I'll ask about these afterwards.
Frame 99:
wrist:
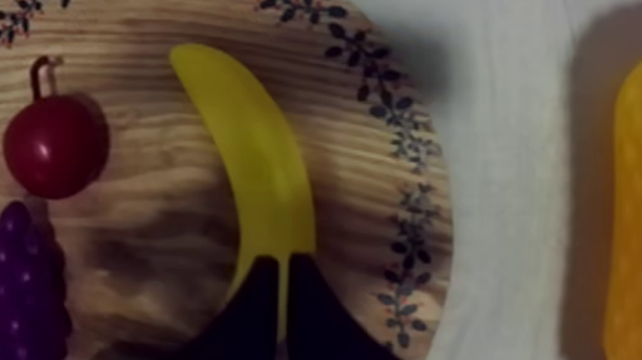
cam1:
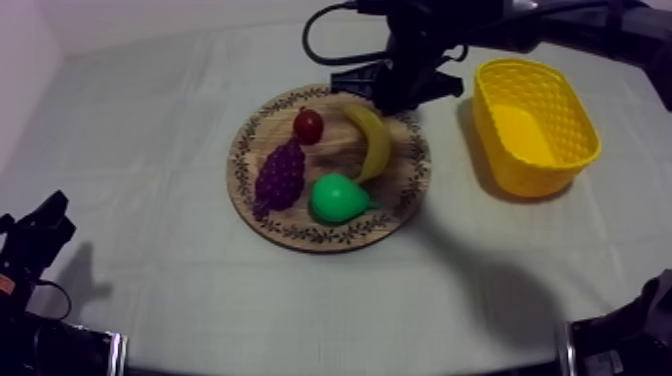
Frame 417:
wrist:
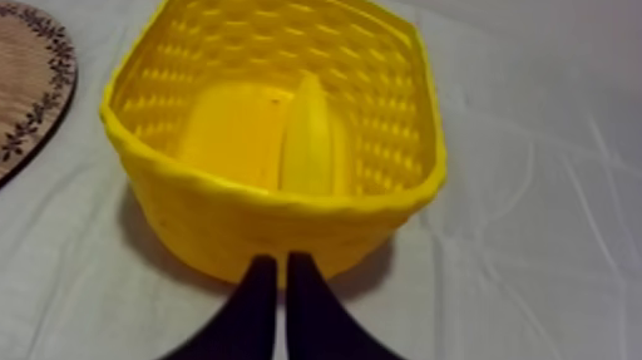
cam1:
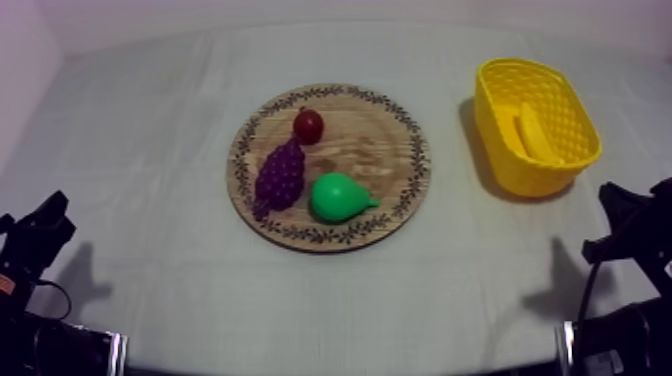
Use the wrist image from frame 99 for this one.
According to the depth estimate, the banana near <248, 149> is 19.9 cm from the camera.
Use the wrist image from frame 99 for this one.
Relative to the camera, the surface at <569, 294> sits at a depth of 22.9 cm.
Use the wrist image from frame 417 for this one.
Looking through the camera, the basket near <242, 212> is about 20.9 cm away.
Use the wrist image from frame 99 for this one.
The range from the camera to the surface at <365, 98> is 21.1 cm.
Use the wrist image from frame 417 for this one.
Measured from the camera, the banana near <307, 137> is 37.8 cm away.
